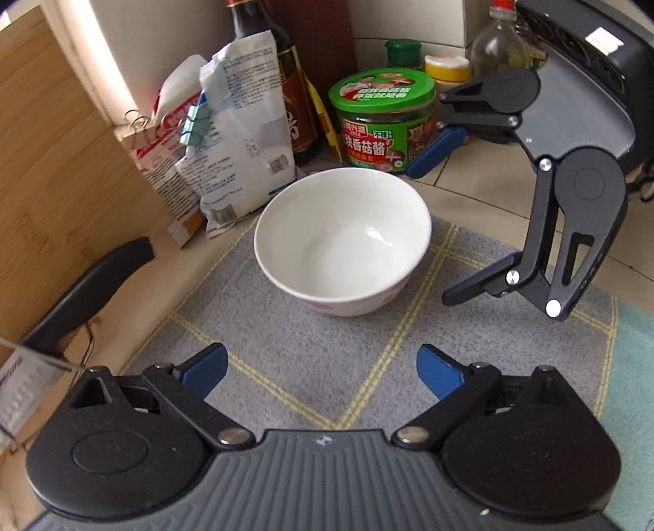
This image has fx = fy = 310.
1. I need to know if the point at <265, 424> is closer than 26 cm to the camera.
yes
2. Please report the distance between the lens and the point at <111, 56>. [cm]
about 18.3 cm
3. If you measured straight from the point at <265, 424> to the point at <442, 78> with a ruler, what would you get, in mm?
about 339 mm
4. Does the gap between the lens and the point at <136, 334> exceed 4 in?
yes
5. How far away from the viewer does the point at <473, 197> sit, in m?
about 0.252 m
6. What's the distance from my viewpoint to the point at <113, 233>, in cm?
about 18.9 cm
